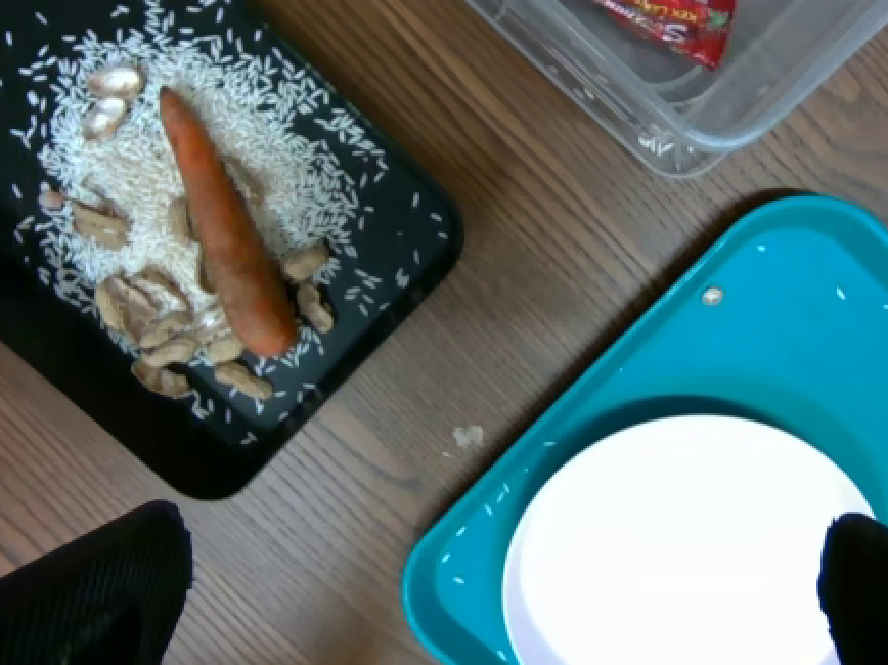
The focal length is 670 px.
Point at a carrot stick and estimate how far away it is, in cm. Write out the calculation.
Pixel: (244, 275)
Opposite edges: (164, 88), (278, 355)
Size in the image = sqrt((278 - 164)**2 + (355 - 88)**2) = 290 px
Real size ~ 13.4 cm
Distance = focal length * real size / size in the image = 670 * 13.4 / 290 = 31.0 cm
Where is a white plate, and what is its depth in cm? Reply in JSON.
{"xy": [666, 545], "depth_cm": 33.3}
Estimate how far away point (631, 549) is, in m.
0.334
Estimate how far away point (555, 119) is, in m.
0.308
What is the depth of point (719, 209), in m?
0.312
